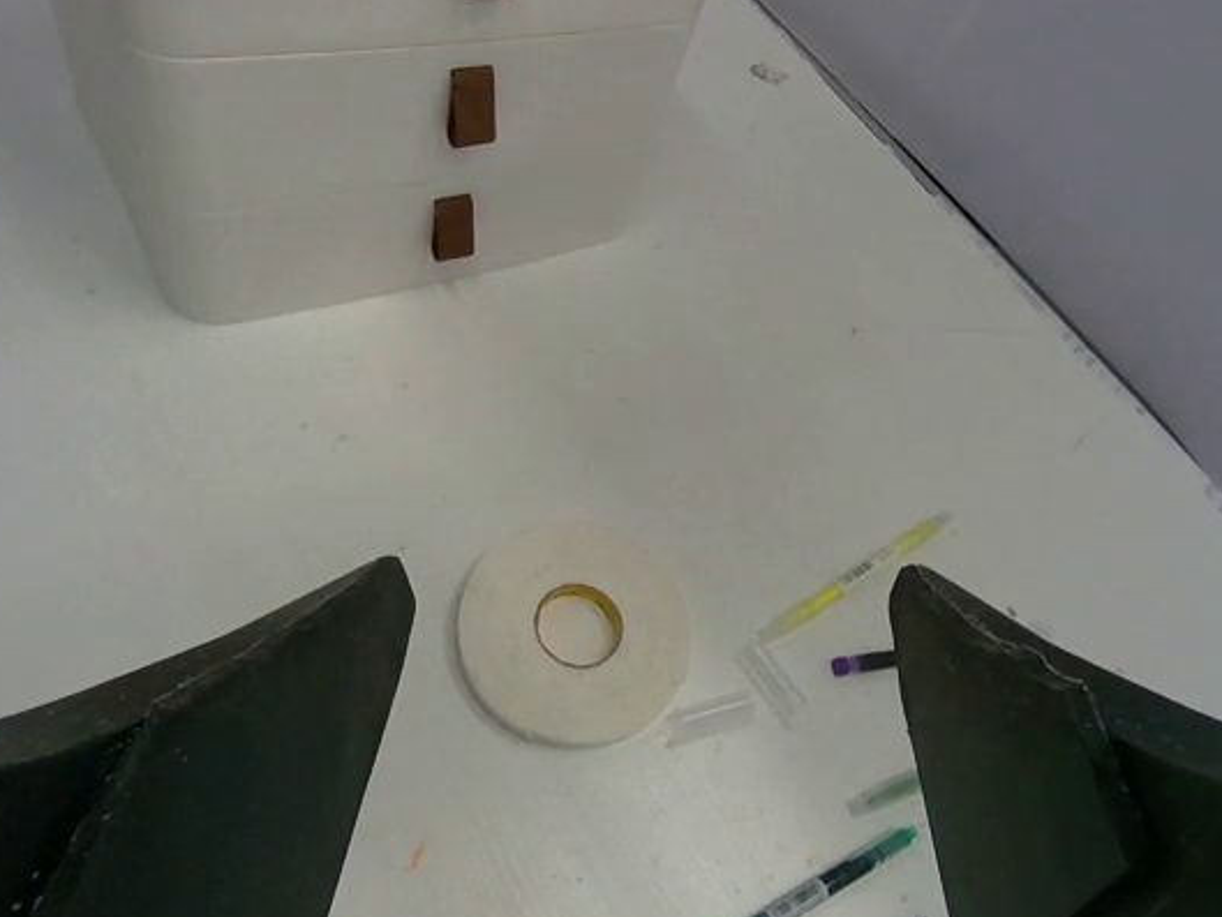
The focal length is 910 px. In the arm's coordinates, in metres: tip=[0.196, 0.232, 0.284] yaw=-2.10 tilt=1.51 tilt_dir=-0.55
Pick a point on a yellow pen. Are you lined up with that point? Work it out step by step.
Yellow pen: at (920, 534)
Spot straight below the gripper: (463, 895)
Gap right in the picture ≈ 0.231 m
Gap up in the picture ≈ 0.209 m
Picture right, in the arm's axes = (cos(yaw), sin(yaw)) = (cos(-2.10), sin(-2.10)) = (-0.505, -0.863)
Picture up, in the arm's axes = (-sin(yaw), cos(yaw)) = (0.863, -0.505)
Move = gap right × picture right + gap up × picture up = 0.231 × (-0.505, -0.863) + 0.209 × (0.863, -0.505) = (0.064, -0.305) m
New position = tip + move = (0.196, 0.232) + (0.064, -0.305) = (0.260, -0.073) m
Distance to move = √(0.064² + (-0.305)²) = 0.312 m
Lined up (within 0.02 m)? 0.312 ≥ 0.02, so no
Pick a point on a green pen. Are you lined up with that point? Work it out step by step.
Green pen: at (862, 862)
Spot straight below the gripper: (463, 895)
Gap right in the picture ≈ 0.175 m
Gap up in the picture ≈ 0.024 m
Picture right, in the arm's axes = (cos(yaw), sin(yaw)) = (cos(-2.10), sin(-2.10)) = (-0.505, -0.863)
Picture up, in the arm's axes = (-sin(yaw), cos(yaw)) = (0.863, -0.505)
Move = gap right × picture right + gap up × picture up = 0.175 × (-0.505, -0.863) + 0.024 × (0.863, -0.505) = (-0.068, -0.163) m
New position = tip + move = (0.196, 0.232) + (-0.068, -0.163) = (0.128, 0.069) m
Distance to move = √((-0.068)² + (-0.163)²) = 0.177 m
Lined up (within 0.02 m)? 0.177 ≥ 0.02, so no
